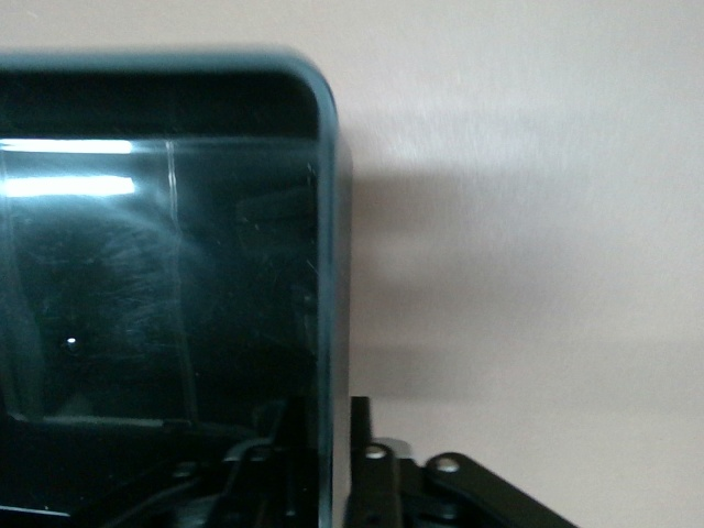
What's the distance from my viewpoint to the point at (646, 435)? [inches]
8.1 inches
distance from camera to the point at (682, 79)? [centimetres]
17.8 centimetres
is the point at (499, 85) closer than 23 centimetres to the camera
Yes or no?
yes
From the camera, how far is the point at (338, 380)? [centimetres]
12.3 centimetres
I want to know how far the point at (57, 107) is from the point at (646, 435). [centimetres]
29.3 centimetres
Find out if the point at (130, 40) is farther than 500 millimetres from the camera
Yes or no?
no
